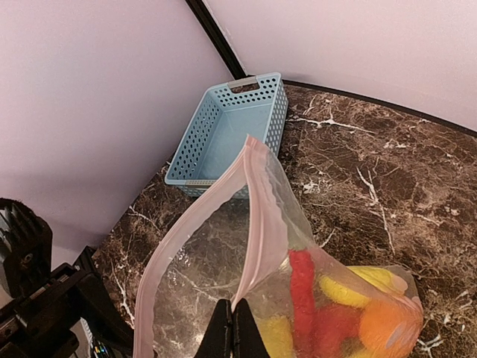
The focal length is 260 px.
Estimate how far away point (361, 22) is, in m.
0.37
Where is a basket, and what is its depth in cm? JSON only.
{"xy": [232, 111], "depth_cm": 66.8}
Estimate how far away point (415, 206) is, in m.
0.33
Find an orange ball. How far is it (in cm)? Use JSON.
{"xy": [391, 324], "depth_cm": 20.0}
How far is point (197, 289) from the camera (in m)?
0.44
